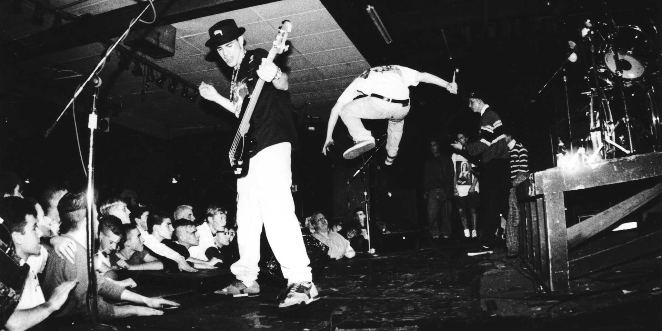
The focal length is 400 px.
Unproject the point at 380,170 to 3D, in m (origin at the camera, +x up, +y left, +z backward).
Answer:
(-0.12, -1.19, -9.52)

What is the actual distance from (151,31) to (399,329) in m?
5.54

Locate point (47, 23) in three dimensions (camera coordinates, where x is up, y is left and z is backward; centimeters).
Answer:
(204, 408, -574)

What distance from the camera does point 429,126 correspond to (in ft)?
30.7

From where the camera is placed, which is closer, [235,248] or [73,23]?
[235,248]

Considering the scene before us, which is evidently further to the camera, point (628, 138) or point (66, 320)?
point (628, 138)

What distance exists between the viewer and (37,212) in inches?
94.3

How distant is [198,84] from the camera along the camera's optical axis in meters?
8.20

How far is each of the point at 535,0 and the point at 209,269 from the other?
17.2 feet

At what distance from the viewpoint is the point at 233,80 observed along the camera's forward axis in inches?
109

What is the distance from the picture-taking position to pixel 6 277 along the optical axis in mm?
1756

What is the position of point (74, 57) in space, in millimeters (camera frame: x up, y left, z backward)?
(1802, 4283, -6676)

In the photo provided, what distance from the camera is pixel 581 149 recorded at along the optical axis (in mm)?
4723

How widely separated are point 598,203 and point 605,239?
1.80 metres

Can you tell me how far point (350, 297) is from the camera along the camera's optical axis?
8.13 feet

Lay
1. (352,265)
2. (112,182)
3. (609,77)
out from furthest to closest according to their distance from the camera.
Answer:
(112,182), (609,77), (352,265)

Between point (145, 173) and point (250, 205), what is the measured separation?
8904 millimetres

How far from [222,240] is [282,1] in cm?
328

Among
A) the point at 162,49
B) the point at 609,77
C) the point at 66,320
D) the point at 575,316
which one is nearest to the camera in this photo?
the point at 575,316

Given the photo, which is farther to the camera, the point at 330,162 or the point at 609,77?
the point at 330,162

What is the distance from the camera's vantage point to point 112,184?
30.4ft

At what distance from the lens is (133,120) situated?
403 inches

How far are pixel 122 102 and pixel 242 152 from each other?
757 cm
